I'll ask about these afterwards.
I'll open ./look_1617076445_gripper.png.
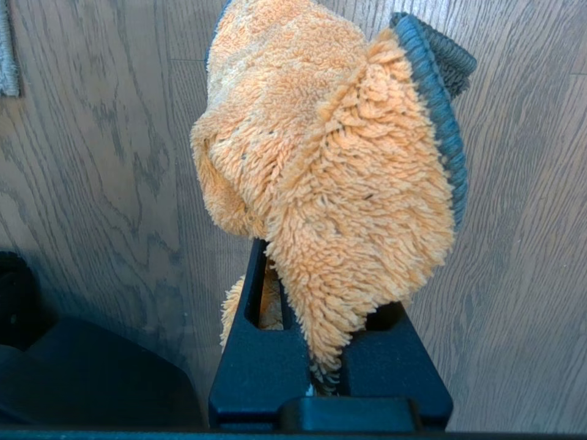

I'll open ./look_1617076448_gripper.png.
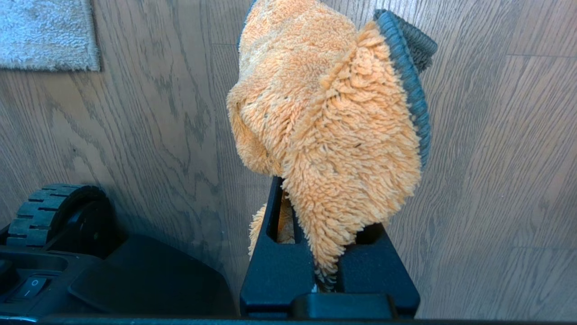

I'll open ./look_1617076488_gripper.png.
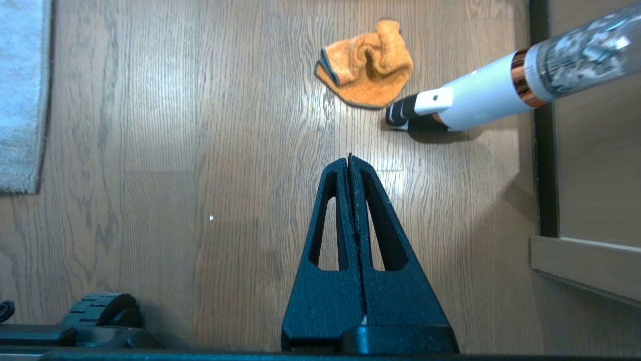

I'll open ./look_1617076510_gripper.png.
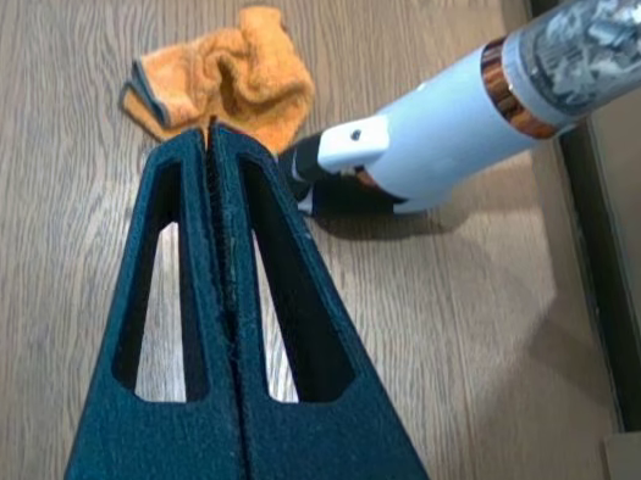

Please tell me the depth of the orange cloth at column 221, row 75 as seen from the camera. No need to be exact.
28 inches
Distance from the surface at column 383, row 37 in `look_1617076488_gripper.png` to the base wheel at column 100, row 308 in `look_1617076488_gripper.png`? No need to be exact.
24 inches
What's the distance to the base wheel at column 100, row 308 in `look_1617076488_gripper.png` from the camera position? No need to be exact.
18 inches
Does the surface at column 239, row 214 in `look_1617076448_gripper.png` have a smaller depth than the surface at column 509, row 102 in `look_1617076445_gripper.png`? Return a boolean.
false
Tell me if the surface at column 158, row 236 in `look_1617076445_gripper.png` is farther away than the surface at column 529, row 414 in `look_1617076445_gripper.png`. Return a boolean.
false
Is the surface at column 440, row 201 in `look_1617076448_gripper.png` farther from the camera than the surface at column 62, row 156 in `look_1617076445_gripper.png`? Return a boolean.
true
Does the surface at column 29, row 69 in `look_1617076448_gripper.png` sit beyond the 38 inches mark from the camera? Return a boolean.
false
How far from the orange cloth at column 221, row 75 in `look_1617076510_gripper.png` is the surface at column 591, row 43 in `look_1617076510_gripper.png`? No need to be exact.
12 inches
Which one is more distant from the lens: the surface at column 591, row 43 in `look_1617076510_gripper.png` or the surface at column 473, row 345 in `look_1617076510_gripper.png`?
the surface at column 473, row 345 in `look_1617076510_gripper.png`
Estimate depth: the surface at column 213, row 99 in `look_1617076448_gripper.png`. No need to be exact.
16 inches
